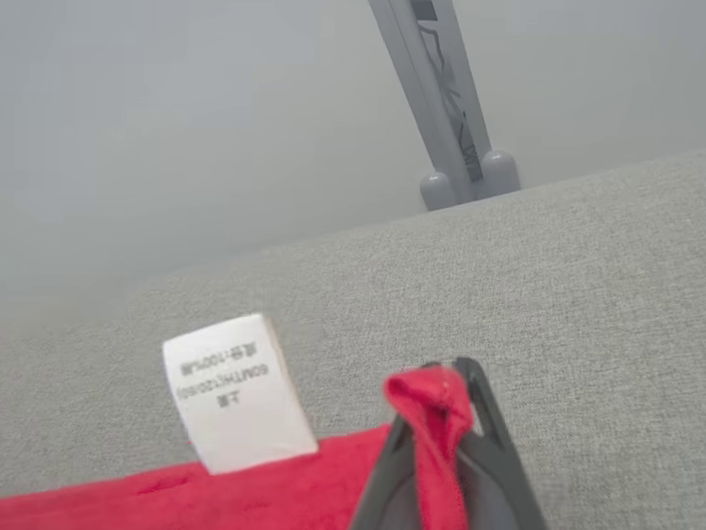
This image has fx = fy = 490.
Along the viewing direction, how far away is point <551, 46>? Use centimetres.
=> Point <551, 46> sits about 46.9 centimetres away.
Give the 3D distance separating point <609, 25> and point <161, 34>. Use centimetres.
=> Best guess: 45.1 centimetres.
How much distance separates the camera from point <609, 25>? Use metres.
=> 0.440 metres or so.
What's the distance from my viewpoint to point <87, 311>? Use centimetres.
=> 41.0 centimetres or so.
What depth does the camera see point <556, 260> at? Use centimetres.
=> Around 22.2 centimetres.
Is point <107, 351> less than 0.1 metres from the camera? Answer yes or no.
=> No.
